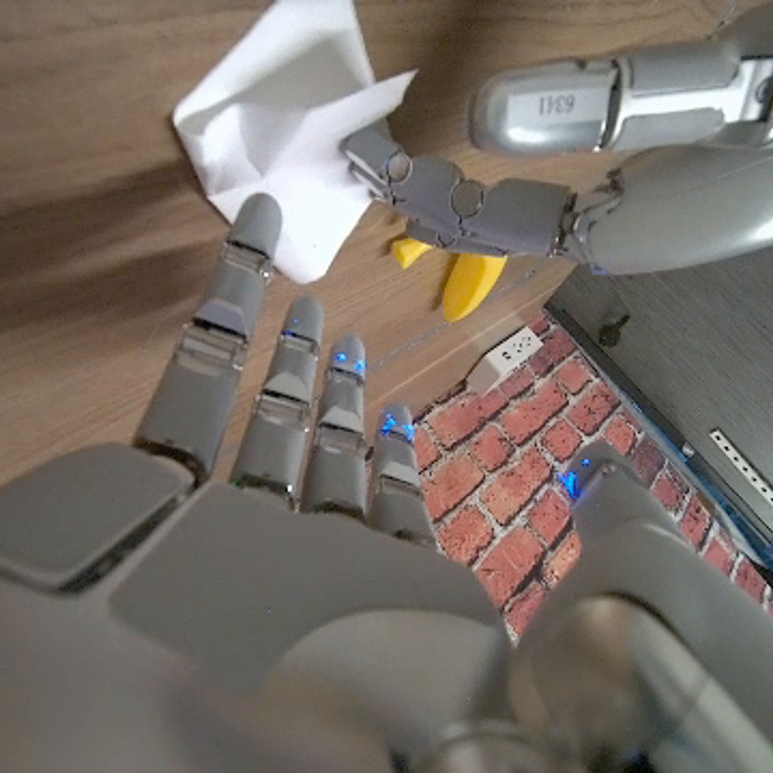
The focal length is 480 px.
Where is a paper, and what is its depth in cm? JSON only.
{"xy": [293, 93], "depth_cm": 16.4}
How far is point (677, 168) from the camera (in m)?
0.160
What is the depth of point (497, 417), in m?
0.850
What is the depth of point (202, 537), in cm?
6.6
